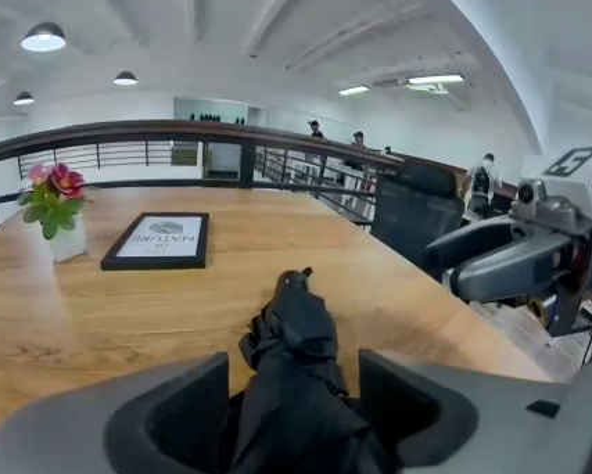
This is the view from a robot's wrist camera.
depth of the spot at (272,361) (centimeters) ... 12
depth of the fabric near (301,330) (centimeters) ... 13
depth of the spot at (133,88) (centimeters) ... 398
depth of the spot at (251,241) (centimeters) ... 39
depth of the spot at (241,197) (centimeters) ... 66
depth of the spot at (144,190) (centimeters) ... 59
